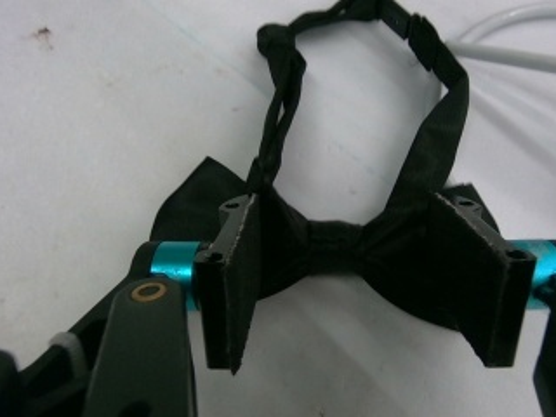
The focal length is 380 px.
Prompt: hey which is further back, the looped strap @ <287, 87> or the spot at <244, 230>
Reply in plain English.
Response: Of the pair the looped strap @ <287, 87> and the spot at <244, 230>, the one farther out is the looped strap @ <287, 87>.

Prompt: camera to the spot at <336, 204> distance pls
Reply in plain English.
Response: The camera sees the spot at <336, 204> at a depth of 126 mm.

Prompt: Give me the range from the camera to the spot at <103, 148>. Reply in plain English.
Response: The camera sees the spot at <103, 148> at a depth of 136 mm.

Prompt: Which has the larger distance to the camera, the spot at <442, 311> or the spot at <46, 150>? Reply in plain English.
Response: Comparing the spot at <442, 311> with the spot at <46, 150>, the object at greater depth is the spot at <46, 150>.

